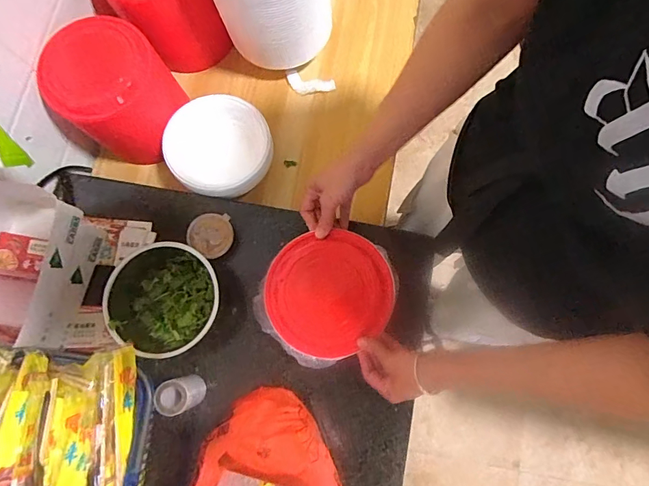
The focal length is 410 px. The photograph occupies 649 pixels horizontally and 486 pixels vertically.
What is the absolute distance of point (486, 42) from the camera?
15.71 inches

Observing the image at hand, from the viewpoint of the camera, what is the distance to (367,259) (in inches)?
21.79

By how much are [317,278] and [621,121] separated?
1.272ft

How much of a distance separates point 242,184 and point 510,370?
1.455ft

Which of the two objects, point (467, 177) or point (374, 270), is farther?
point (374, 270)

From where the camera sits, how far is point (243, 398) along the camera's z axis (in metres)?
0.550

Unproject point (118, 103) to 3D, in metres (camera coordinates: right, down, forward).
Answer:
(-0.278, -0.189, 0.586)

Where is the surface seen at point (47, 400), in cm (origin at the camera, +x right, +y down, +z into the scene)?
(-31.7, 18.2, 49.9)

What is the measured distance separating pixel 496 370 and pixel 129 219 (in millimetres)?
537

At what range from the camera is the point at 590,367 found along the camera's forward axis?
1.119 ft

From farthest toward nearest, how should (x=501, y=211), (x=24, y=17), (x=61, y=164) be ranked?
(x=61, y=164) > (x=24, y=17) > (x=501, y=211)

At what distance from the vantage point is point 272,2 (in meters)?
0.557

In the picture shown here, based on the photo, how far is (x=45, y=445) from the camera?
19.89 inches

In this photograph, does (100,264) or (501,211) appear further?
(100,264)

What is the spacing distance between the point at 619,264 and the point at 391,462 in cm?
38.8

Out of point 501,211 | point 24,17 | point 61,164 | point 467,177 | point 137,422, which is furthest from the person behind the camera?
point 61,164

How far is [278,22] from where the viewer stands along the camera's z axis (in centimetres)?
59.2

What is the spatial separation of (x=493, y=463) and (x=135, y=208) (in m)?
1.238

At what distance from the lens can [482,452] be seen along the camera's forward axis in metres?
1.243

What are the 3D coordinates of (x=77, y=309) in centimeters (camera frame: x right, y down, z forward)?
(-34.6, 9.5, 60.8)

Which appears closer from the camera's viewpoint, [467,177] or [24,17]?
[467,177]

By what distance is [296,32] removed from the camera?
0.628m

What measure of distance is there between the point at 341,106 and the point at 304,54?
0.102 meters
